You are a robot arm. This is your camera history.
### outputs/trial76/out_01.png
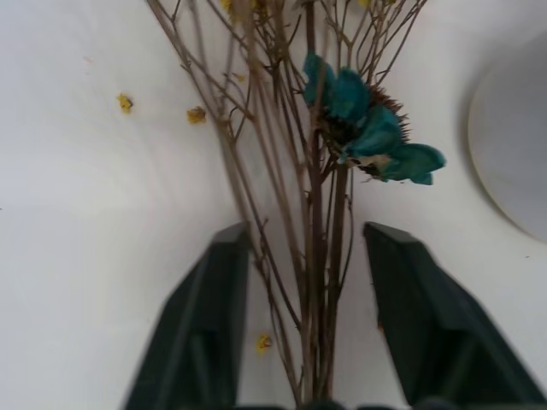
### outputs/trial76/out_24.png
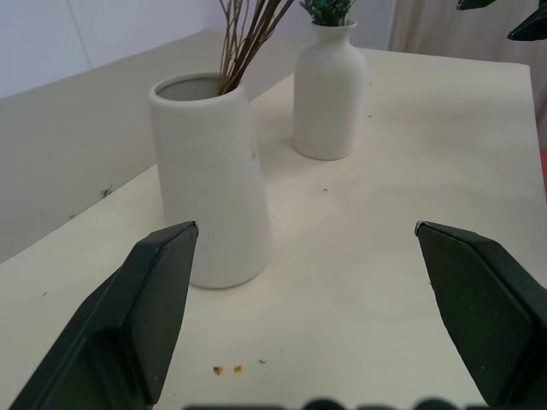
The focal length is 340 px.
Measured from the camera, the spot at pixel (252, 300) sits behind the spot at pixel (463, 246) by 166 mm.
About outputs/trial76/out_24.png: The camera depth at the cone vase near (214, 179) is 199 mm.
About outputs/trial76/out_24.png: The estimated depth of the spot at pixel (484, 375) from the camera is 71 mm.
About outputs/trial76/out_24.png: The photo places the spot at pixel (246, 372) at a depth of 204 mm.
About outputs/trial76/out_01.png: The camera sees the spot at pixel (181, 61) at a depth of 134 mm.
